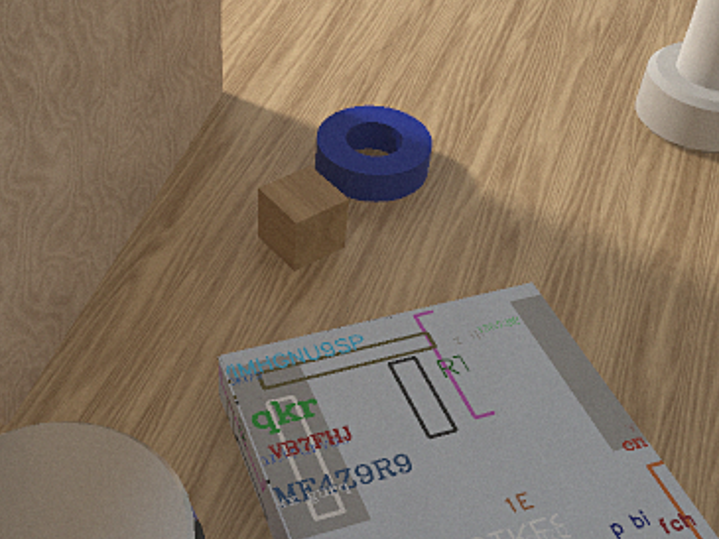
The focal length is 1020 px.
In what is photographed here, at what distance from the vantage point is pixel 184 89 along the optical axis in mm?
563

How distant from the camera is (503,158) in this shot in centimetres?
60.5

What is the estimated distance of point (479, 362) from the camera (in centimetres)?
45.1

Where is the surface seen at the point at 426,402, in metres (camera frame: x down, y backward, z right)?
(0.056, -0.432, 0.027)

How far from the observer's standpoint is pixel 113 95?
0.470m

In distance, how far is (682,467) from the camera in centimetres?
45.4

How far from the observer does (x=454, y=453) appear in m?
0.414

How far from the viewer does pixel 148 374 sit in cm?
46.5

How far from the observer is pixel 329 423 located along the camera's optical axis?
42.0cm

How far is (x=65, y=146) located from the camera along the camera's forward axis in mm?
433
